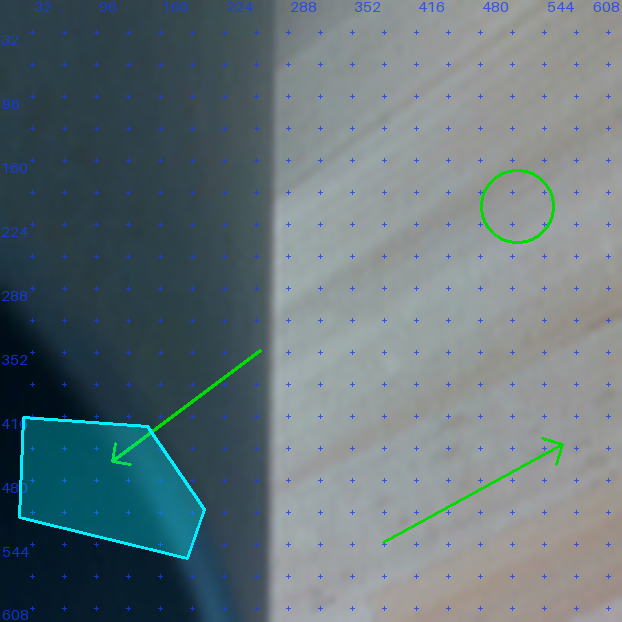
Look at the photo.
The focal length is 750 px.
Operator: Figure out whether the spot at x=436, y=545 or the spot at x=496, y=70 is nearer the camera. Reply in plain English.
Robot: Of the spot at x=496, y=70 and the spot at x=436, y=545, the lower depth value goes to the spot at x=496, y=70.
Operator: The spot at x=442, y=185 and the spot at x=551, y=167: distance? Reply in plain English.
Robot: distance from the spot at x=442, y=185 to the spot at x=551, y=167 is roughly 2.1 cm
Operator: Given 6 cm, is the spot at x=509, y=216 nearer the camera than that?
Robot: No.
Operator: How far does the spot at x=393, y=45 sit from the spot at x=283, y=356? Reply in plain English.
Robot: The segment joining the spot at x=283, y=356 and the spot at x=393, y=45 has a length of 5.5 cm.
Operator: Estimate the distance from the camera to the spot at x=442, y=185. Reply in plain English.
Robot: The distance from the camera to the spot at x=442, y=185 is 14.6 cm.
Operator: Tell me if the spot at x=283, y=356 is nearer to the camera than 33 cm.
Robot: Yes.
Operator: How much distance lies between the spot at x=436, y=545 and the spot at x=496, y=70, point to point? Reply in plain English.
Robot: The estimated distance from the spot at x=496, y=70 to the spot at x=436, y=545 is 9.2 cm.
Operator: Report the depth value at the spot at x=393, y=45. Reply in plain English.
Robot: From the viewpoint of this photo, the spot at x=393, y=45 is 13.7 cm away.
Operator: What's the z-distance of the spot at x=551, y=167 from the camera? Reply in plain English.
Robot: The photo places the spot at x=551, y=167 at a depth of 14.5 cm.
